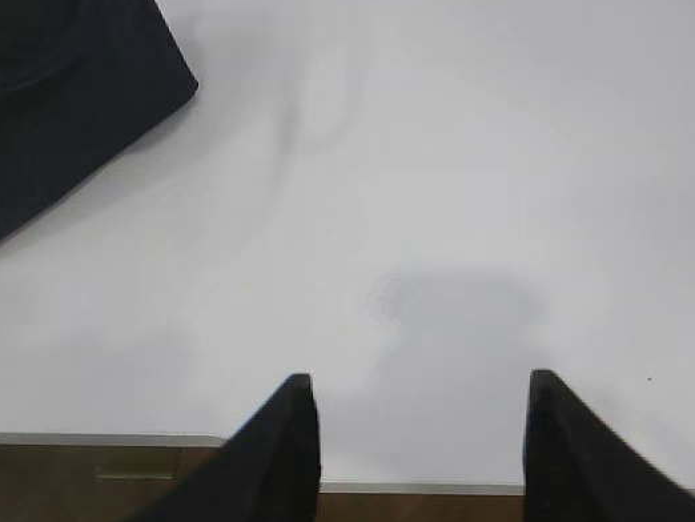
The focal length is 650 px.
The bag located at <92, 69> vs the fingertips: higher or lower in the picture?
higher
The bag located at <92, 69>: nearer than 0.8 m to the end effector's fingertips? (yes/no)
yes
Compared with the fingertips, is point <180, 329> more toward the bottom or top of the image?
top
